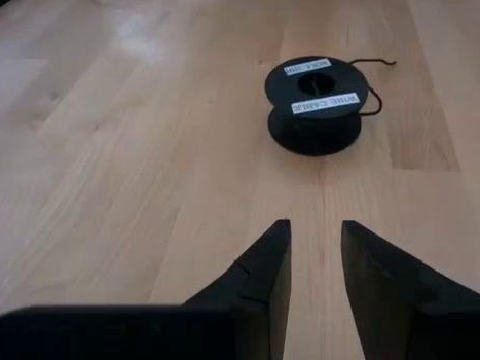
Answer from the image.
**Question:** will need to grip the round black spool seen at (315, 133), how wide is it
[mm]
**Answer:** approx. 55 mm

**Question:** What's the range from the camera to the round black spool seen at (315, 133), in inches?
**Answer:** approx. 8.7 in

